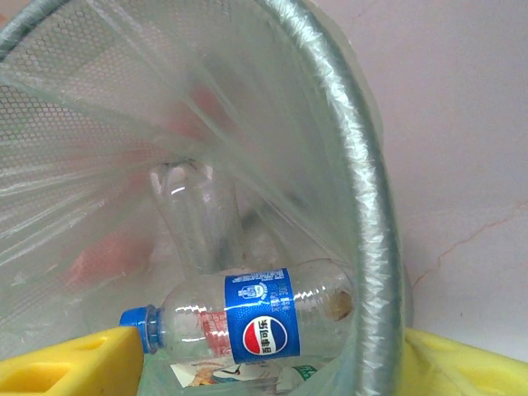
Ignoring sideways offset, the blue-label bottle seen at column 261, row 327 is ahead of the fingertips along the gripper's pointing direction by 3.5 in.
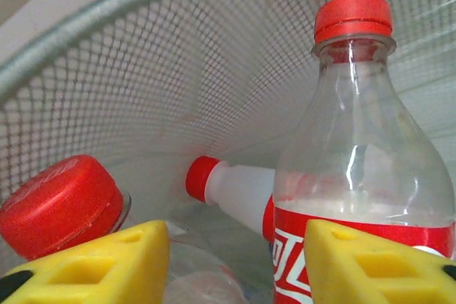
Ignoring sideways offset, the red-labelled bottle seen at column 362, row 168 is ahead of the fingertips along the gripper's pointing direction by 0.6 in.
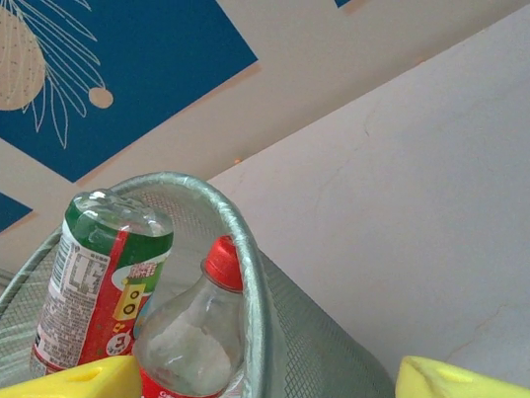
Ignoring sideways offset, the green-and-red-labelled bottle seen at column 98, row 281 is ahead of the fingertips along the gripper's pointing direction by 4.3 in.
